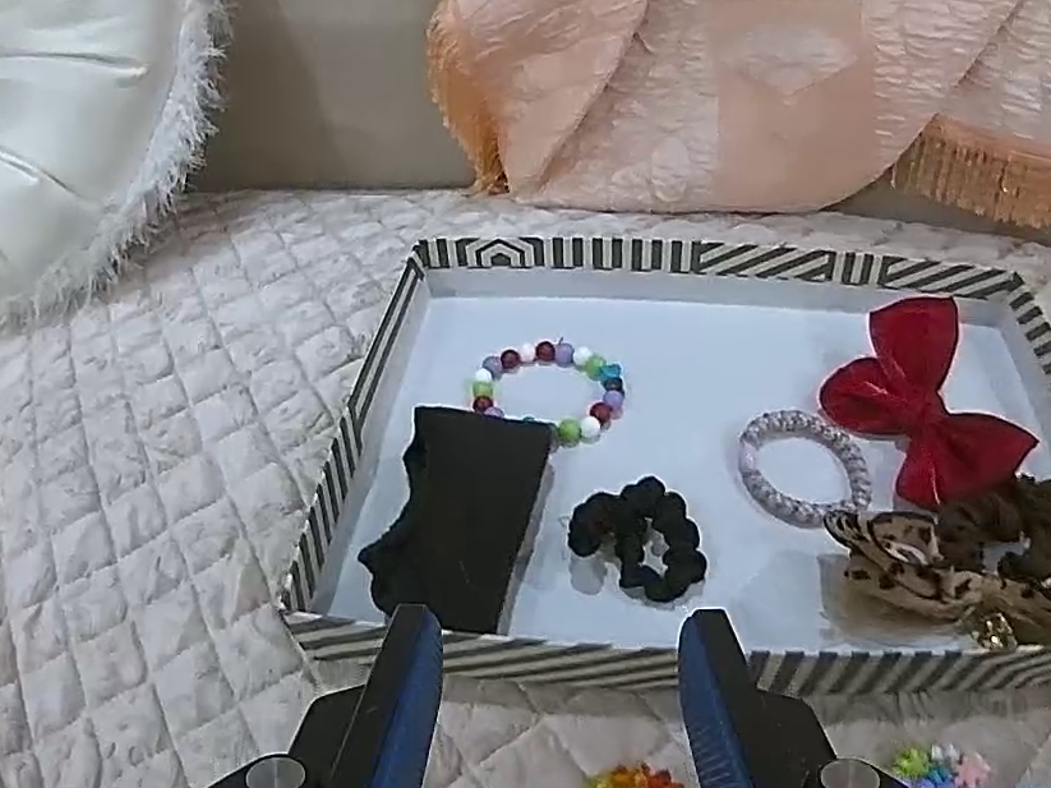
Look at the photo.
In a top-to-bottom list of what's in the photo, would the red bow be placed ahead of the black scrunchie?
=> yes
Would nudging the camera rightward bring the red bow closer to the middle of the view?
=> yes
If the camera rolled a half turn around its lens axis, which side of the image would the red bow be on, left or right?
=> left
